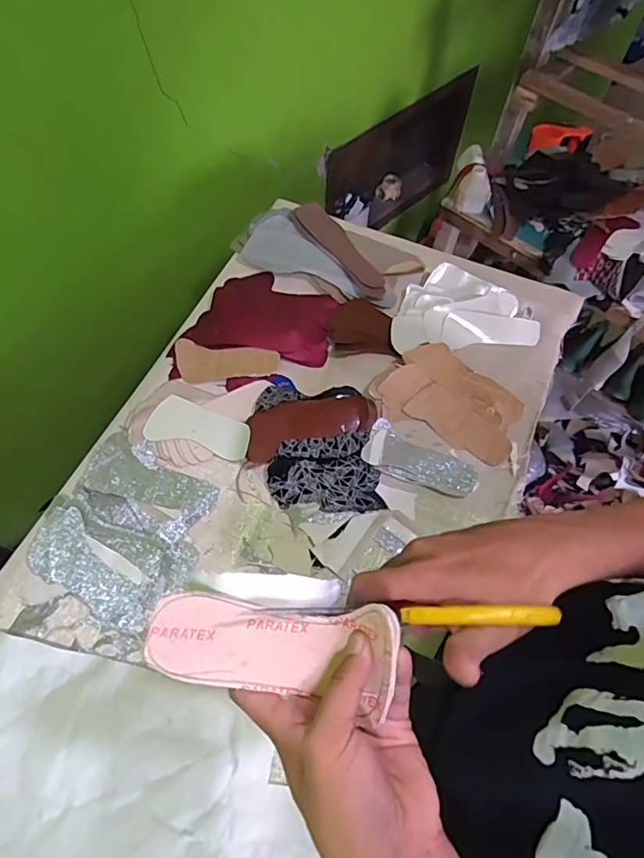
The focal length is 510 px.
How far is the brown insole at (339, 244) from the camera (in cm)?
93.7
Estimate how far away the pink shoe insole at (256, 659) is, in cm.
30.1
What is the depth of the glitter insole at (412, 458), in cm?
76.0
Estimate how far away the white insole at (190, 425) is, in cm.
75.6
